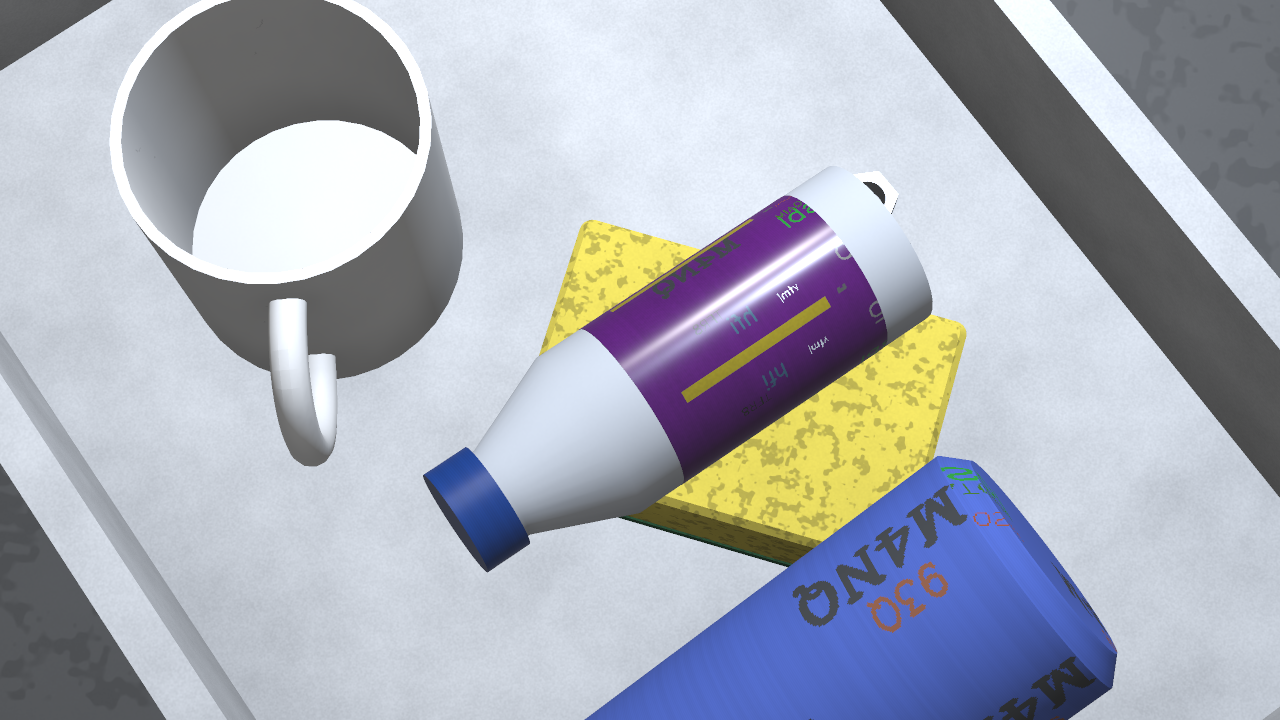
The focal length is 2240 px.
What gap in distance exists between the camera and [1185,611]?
0.637m

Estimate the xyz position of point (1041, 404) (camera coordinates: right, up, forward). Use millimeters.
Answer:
(117, -13, 654)

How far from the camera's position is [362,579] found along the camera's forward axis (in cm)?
64.2

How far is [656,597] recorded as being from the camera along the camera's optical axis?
0.640 metres

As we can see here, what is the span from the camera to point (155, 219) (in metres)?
0.607

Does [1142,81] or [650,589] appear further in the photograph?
[1142,81]

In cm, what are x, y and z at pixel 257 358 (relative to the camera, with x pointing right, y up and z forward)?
(-11.0, 0.0, 64.7)

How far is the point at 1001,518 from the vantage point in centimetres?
53.9

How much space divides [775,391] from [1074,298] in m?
0.132

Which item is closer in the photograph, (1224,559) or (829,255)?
(829,255)

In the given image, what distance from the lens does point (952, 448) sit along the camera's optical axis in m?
0.651

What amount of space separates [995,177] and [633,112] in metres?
0.111

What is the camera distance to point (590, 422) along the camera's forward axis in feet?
1.834

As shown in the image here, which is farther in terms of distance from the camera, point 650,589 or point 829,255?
point 650,589

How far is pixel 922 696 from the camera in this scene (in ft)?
1.754

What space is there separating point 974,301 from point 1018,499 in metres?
0.061

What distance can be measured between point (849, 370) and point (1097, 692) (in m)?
0.106
